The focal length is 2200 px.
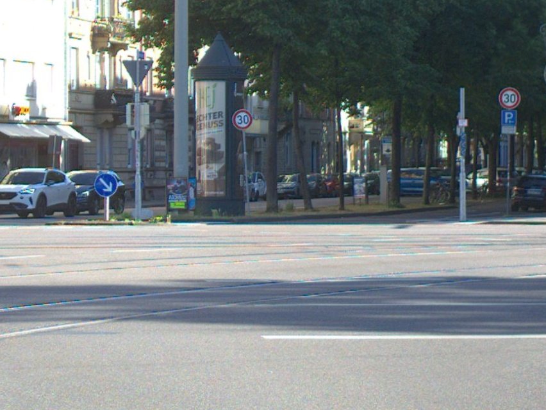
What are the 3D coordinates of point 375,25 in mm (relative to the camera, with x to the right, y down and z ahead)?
(3170, -5539, 68473)

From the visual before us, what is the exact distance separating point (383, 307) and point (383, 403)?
23.7ft

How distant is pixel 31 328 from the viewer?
17.4 m

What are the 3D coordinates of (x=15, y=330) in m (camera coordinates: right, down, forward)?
(-2.02, 0.98, 17.18)

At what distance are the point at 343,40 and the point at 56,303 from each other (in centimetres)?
4878

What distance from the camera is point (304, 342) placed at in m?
16.7

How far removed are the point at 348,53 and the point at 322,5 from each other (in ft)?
10.2

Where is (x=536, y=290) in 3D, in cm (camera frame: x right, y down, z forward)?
(269, 86, 2259)

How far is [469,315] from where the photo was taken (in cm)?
1945

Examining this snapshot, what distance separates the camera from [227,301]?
67.6ft

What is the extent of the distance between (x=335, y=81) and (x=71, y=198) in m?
13.5

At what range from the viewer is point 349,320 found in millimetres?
18920

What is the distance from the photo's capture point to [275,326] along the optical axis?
18032 millimetres

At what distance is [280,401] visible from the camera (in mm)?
12834

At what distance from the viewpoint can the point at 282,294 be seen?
21.6 m

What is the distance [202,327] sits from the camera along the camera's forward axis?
17.7 meters

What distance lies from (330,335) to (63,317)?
269 centimetres

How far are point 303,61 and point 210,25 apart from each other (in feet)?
15.9
